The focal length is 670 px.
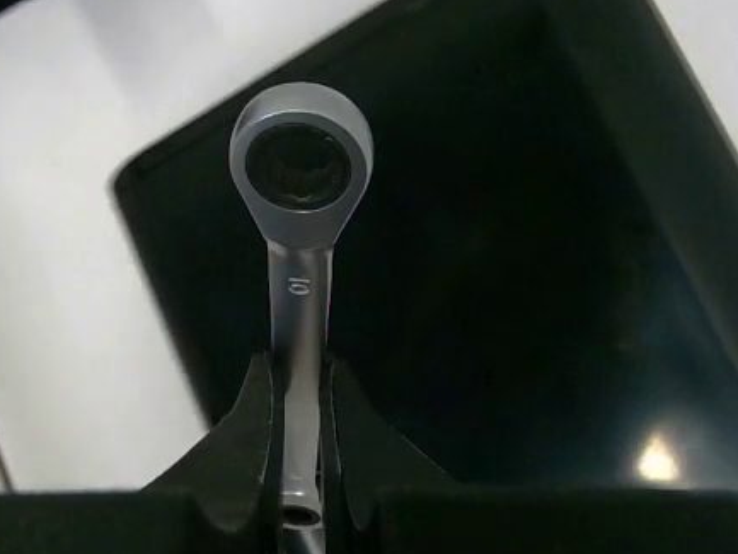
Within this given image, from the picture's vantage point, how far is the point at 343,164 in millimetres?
101

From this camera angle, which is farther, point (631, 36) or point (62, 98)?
point (62, 98)

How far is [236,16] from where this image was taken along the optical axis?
417 mm

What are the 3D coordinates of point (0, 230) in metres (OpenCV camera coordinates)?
(-0.268, -0.034, 0.467)

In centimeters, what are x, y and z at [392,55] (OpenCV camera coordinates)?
(0.7, -6.9, 20.8)

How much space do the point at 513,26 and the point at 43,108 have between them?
14.88 inches

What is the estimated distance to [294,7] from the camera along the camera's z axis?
0.407 m

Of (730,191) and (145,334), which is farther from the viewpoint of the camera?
(145,334)

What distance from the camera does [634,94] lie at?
0.631 feet

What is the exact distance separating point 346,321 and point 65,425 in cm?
32.8

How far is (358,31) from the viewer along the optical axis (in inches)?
8.34

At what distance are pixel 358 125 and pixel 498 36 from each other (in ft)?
0.389

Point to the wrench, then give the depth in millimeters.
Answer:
(300, 232), 111 millimeters

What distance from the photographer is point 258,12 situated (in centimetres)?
41.3

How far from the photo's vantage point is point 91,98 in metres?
0.445

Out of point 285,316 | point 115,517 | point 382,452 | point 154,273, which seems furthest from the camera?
point 154,273

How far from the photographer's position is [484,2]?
20.0 centimetres

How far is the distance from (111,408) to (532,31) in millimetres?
369
